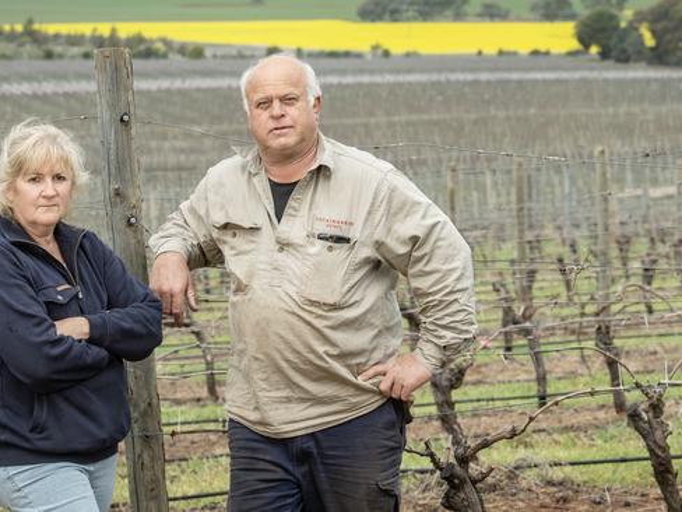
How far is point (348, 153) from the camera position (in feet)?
13.2

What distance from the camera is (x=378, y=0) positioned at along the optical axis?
67857 mm

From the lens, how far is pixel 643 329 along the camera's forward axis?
13.6 meters

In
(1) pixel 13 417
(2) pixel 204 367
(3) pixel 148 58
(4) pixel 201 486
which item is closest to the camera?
(1) pixel 13 417

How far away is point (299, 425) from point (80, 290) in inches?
27.0

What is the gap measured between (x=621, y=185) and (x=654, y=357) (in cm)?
2133

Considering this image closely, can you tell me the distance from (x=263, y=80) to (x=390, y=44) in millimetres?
59493

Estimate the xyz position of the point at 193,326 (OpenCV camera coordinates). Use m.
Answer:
(-0.87, 0.41, 8.72)

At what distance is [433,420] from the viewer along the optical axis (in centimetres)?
905

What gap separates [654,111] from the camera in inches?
1723

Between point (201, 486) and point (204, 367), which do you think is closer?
point (201, 486)

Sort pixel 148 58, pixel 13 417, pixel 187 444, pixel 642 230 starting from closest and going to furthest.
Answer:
pixel 13 417 < pixel 187 444 < pixel 642 230 < pixel 148 58

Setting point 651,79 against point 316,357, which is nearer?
point 316,357

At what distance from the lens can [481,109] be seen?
44.9 meters

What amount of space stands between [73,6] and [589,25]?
26300 millimetres

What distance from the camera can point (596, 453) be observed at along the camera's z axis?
735 centimetres

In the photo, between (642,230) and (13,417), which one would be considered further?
(642,230)

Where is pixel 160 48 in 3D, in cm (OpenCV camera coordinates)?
(-726, -833, 5966)

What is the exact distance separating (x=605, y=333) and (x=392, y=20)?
6096cm

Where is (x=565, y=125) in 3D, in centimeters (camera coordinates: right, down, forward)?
(628, -366, 4144)

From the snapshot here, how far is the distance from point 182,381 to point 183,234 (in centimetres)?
723

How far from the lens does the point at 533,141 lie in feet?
129

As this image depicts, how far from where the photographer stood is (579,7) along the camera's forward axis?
7326 cm
